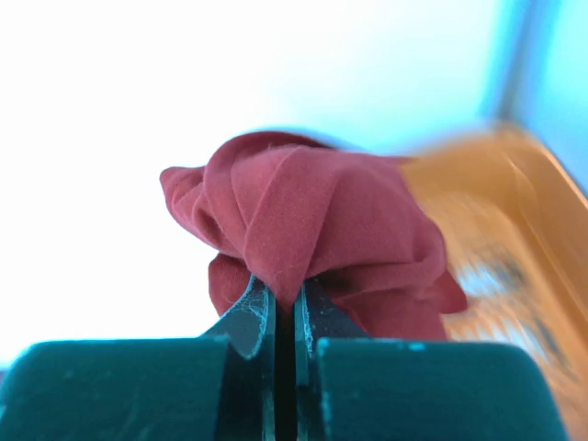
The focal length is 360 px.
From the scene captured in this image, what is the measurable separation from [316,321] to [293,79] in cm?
27.8

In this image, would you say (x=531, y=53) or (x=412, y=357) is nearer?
(x=412, y=357)

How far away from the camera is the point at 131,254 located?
0.477m

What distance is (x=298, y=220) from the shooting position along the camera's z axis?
116mm

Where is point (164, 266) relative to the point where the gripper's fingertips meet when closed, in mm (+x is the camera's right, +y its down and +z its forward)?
(-183, 45, 373)

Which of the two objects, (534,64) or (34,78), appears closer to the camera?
(34,78)

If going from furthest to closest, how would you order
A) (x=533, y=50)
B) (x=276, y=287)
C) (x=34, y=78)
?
1. (x=533, y=50)
2. (x=34, y=78)
3. (x=276, y=287)

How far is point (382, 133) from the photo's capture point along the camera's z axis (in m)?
0.407

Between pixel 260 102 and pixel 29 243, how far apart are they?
314 millimetres

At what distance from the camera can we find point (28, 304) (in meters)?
0.512

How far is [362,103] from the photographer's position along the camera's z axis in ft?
1.191

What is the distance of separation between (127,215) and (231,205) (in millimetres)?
324

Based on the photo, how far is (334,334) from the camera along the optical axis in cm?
7.7

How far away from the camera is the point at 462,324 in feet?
1.547

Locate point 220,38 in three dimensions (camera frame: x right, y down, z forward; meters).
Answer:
(-0.055, -0.140, 0.273)

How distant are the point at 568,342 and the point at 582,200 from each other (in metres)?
0.180

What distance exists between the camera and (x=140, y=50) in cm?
26.5

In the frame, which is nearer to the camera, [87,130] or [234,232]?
[234,232]

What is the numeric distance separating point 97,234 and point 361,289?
1.273 ft

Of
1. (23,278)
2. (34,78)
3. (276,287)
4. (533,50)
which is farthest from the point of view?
(23,278)

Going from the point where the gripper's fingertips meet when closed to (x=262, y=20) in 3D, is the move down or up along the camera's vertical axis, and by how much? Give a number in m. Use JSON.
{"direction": "up", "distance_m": 0.173}

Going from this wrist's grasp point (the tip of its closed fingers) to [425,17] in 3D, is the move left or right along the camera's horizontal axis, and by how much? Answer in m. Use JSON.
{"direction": "right", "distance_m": 0.115}

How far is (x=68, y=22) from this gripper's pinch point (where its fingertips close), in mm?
233

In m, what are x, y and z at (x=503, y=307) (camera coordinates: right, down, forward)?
(0.277, 0.112, 0.465)

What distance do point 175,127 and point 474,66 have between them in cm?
30.1

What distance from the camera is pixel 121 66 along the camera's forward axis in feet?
0.892

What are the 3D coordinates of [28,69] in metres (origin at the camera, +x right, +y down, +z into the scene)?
(-0.191, -0.110, 0.257)
